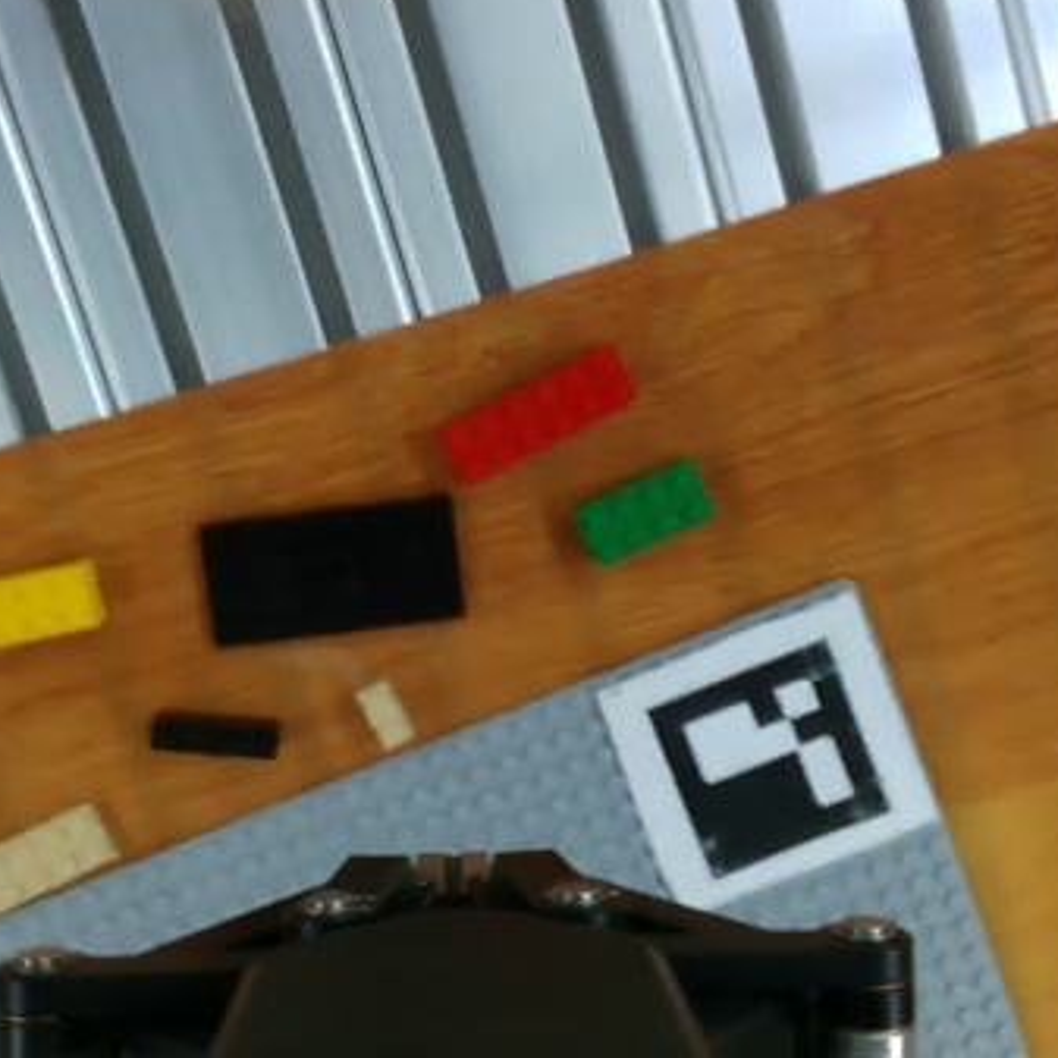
Could you tell me the width of the black block at 337,569? Answer: About 31 mm.
What is the depth value of the green Lego block at 657,507? Answer: About 349 mm.
How far does the black block at 337,569 extend at its longest? Answer: About 62 mm.
